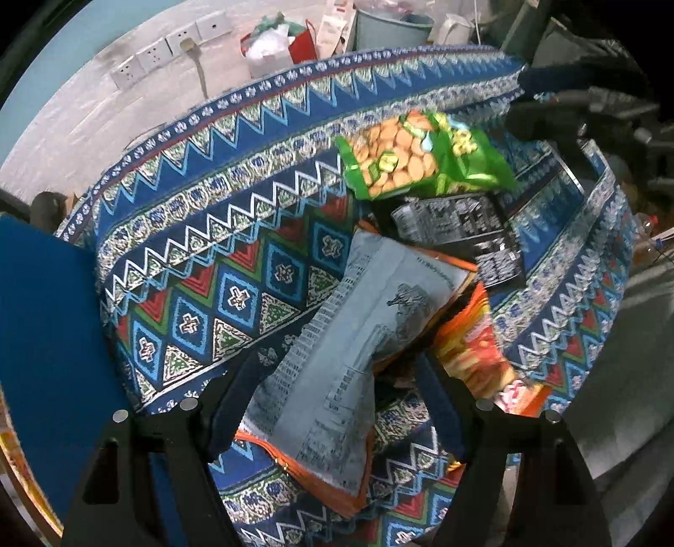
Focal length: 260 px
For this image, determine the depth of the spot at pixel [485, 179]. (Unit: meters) The camera is 0.150 meters from the spot at pixel [485, 179].
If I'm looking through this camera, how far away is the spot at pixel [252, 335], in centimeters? About 15.1 centimeters from the camera.
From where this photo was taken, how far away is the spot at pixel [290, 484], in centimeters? I'd estimate 12.3 centimeters.
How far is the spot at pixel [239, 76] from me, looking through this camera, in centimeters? 57.1 centimeters, roughly.
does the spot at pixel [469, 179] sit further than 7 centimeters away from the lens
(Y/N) Y
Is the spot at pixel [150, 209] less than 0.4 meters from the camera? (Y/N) Y
